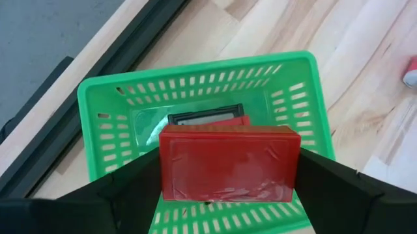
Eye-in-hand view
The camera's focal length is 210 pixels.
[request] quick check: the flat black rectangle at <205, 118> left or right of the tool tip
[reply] Left.
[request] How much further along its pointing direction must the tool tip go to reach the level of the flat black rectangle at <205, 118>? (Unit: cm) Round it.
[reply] About 7 cm, forward only.
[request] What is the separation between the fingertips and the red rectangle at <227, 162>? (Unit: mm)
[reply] I'd put it at 17 mm.
